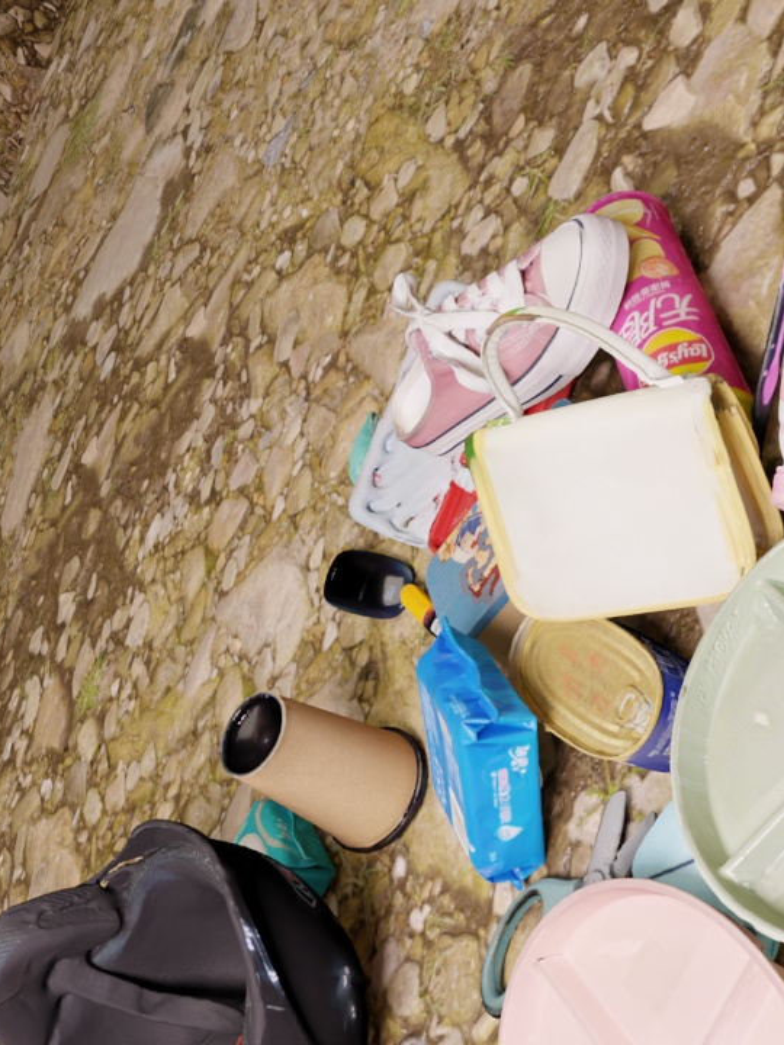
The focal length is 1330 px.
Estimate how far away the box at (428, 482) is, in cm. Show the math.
Opposite edges: (570, 376), (421, 548)
Physical size parallel to the image plane ≈ 16.9 cm
Apparent size = sqrt((570 - 421)^2 + (548 - 376)^2) = 228 px
Distance from the camera = focal length * physical size / apparent size = 1330 * 16.9 / 228 = 98.6 cm
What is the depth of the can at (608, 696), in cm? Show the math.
Opposite edges: (507, 665), (687, 665)
Physical size parallel to the image plane ≈ 10.5 cm
Apparent size = 687 - 507 = 180 px
Distance from the camera = focal length * physical size / apparent size = 1330 * 10.5 / 180 = 77.6 cm
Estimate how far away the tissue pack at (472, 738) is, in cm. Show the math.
Opposite edges: (462, 632), (496, 883)
Physical size parallel to the image plane ≈ 15.3 cm
Apparent size = sqrt((496 - 462)^2 + (883 - 632)^2) = 253 px
Distance from the camera = focal length * physical size / apparent size = 1330 * 15.3 / 253 = 80.4 cm
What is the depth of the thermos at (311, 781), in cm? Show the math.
Opposite edges: (220, 743), (422, 803)
Physical size parallel to the image plane ≈ 14.6 cm
Apparent size = sqrt((422 - 220)^2 + (803 - 743)^2) = 211 px
Distance from the camera = focal length * physical size / apparent size = 1330 * 14.6 / 211 = 92.0 cm
